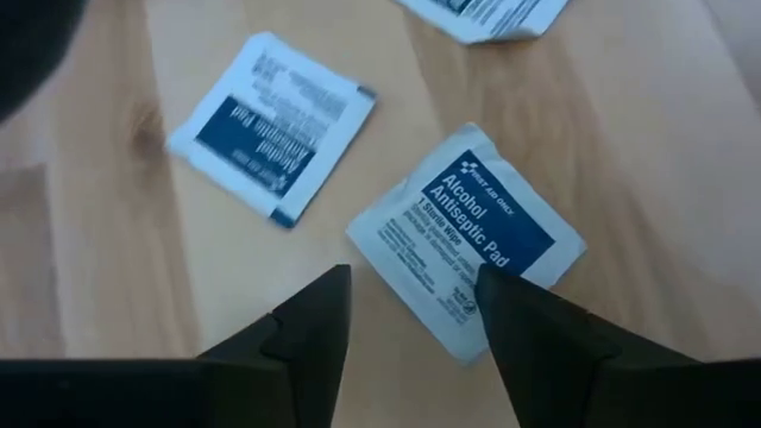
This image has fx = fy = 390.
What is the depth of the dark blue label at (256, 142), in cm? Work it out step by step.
Actual size ≈ 1.6 cm
Opposite edges: (239, 169), (271, 122)
Size in the image = √((271 − 239)² + (169 − 122)²) = 57 px
Depth = focal length × actual size ÷ size in the image = 390 × 1.6 ÷ 57 = 10.9 cm
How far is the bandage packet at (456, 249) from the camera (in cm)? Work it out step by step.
Actual size ≈ 4.3 cm
Opposite edges: (403, 300), (528, 183)
Size in the image = √((528 − 403)² + (300 − 183)²) = 171 px
Depth = focal length × actual size ÷ size in the image = 390 × 4.3 ÷ 171 = 9.8 cm
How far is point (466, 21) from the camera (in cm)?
10.3
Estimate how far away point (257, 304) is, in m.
0.100
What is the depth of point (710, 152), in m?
0.093
